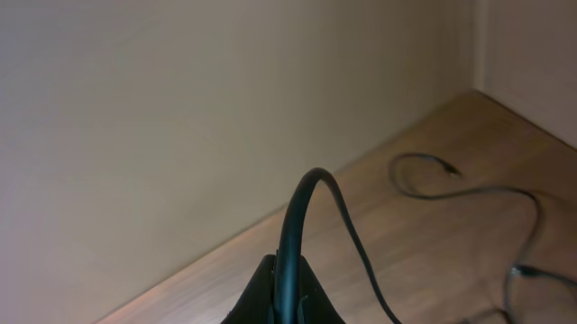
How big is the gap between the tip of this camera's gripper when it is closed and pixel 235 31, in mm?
413

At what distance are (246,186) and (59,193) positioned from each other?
1.128 feet

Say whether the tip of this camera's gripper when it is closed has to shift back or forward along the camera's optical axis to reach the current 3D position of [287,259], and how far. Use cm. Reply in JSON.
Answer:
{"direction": "back", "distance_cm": 1.9}

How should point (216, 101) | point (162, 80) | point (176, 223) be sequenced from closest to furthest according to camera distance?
1. point (162, 80)
2. point (216, 101)
3. point (176, 223)

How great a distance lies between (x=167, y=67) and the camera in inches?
17.15

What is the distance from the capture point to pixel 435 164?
0.610 metres

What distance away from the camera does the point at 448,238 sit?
52.1 cm

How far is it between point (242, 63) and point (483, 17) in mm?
423

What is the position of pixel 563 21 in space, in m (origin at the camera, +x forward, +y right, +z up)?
(0.388, 0.370, 0.187)

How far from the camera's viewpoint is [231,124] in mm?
532

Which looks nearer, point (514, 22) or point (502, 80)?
point (514, 22)

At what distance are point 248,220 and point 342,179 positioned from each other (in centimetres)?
25.1

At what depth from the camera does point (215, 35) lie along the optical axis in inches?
16.76

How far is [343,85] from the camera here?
55.1cm

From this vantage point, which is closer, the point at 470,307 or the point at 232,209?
the point at 470,307

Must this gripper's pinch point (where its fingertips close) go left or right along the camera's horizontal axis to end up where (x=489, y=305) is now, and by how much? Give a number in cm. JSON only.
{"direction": "right", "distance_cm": 31.2}

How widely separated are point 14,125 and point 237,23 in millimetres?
357

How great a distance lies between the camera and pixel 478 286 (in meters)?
0.462

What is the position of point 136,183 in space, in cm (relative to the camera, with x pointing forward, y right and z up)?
(55.1, -28.2, -4.1)

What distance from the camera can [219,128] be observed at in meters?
0.531

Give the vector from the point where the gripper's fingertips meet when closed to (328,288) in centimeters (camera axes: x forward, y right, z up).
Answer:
(47.3, 8.4, -21.3)

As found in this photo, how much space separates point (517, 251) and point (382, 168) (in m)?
0.281

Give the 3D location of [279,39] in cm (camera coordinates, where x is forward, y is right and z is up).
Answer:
(45.7, -1.0, 19.2)

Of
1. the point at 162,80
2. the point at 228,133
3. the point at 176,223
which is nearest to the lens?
the point at 162,80

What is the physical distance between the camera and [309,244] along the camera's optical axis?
639 mm

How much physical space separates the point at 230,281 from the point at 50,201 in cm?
39.2

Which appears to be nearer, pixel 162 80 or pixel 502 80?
pixel 162 80
